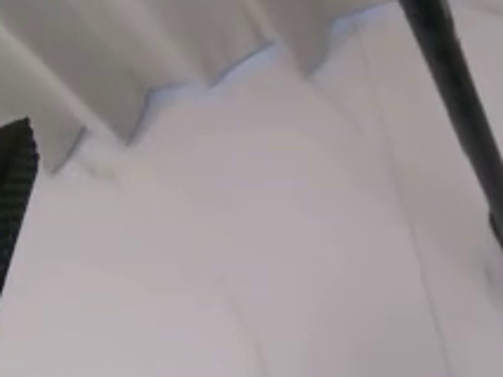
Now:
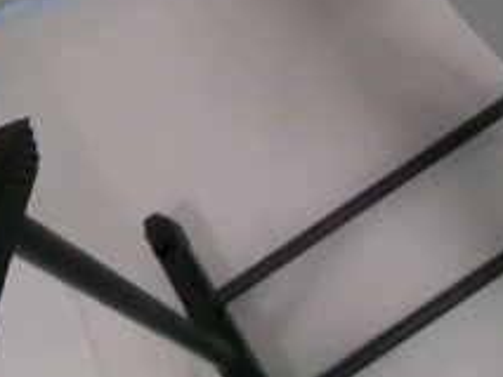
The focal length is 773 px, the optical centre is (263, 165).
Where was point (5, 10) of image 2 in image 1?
[380, 9]
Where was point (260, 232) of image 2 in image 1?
out of view
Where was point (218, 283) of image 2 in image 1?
out of view
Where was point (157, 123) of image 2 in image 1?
out of view
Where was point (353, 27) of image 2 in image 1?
out of view
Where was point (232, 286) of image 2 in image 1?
out of view
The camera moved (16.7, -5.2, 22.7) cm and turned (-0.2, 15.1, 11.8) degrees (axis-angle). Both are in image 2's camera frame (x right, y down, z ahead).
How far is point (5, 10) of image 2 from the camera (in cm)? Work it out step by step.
Match in image 1: (380, 9)
Lens distortion: small
Corrected for the turn = (380, 9) rotated by (0.2, -15.1, -11.8) degrees = (142, 6)
Disparity in x = 142 - 5 = 137 px
Pixels from centre = 142 - 263 = -121 px
Depth = (focal length × move right - pixels from centre × move ahead) / disparity = (773 × 16.7 - (-121) × 22.7) / 137 = (12909.1 - (-2746.7)) / 137 = 15655.8 / 137 = 114.3 cm
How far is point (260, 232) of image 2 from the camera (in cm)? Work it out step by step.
Match in image 1: out of view, so can't triangulate
Depth ≈ 87.2 cm
